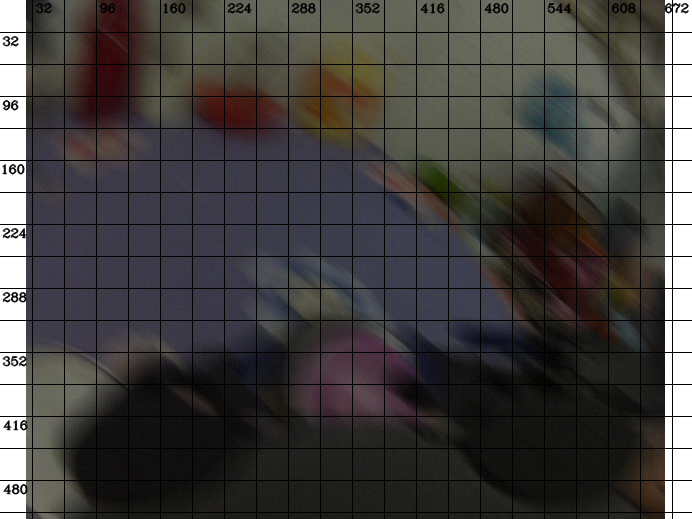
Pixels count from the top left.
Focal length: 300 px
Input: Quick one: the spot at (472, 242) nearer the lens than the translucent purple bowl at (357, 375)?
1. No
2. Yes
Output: 1. No
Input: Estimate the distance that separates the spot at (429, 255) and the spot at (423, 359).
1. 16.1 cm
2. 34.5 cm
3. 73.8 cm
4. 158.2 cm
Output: 2. 34.5 cm
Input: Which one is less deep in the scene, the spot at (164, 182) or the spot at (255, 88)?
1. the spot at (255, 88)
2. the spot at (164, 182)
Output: 2. the spot at (164, 182)
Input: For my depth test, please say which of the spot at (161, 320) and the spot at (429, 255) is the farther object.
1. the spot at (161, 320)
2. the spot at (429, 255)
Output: 2. the spot at (429, 255)
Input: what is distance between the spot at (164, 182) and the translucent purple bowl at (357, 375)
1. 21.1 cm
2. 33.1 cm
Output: 2. 33.1 cm
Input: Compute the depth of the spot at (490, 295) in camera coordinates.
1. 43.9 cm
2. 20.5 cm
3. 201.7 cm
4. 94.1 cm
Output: 1. 43.9 cm
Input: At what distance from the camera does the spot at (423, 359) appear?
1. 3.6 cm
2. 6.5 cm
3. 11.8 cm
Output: 3. 11.8 cm
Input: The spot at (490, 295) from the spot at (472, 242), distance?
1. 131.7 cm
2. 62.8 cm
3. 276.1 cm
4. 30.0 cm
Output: 4. 30.0 cm
